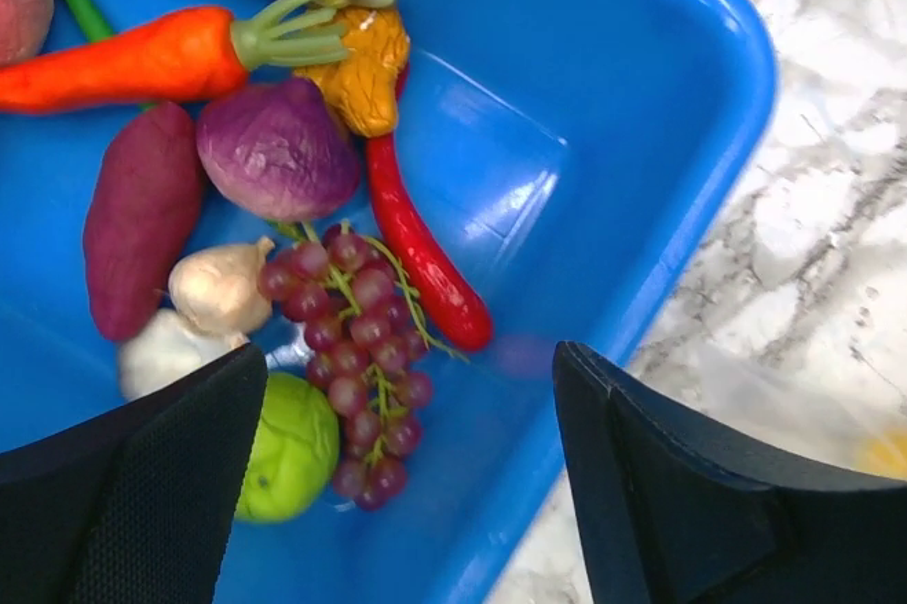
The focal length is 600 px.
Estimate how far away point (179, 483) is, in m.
0.10
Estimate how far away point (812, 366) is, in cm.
33.3
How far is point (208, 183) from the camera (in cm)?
31.5
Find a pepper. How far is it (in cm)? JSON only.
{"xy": [450, 300], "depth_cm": 29.2}
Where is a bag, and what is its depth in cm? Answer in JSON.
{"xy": [823, 425], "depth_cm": 33.3}
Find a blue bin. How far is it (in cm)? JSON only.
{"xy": [588, 105], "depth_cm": 29.2}
